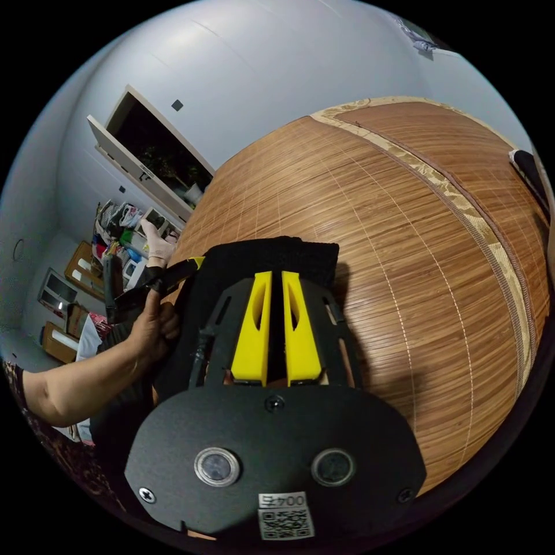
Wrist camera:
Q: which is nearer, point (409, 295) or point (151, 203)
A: Pretty sure it's point (409, 295).
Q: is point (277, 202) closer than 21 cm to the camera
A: No
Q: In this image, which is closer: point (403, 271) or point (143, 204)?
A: Point (403, 271) is nearer.
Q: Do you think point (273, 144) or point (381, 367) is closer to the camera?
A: point (381, 367)
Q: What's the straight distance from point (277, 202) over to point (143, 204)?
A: They're about 280.9 cm apart.
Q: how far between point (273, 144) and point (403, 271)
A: roughly 91.7 cm
